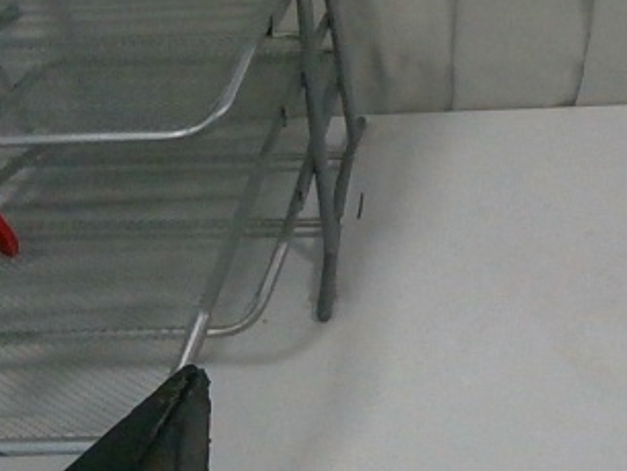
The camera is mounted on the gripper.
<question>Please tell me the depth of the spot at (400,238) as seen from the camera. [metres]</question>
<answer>Maybe 0.582 metres.</answer>
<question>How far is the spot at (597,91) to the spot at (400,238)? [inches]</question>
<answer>approx 10.0 inches</answer>
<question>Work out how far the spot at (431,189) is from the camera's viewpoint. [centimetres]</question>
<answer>The camera is 63.7 centimetres from the spot at (431,189).</answer>
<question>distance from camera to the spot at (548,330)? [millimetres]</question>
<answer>I'd say 484 millimetres.</answer>
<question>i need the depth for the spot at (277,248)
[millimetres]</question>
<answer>Estimated at 467 millimetres.</answer>
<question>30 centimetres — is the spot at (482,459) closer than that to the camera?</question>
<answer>no</answer>
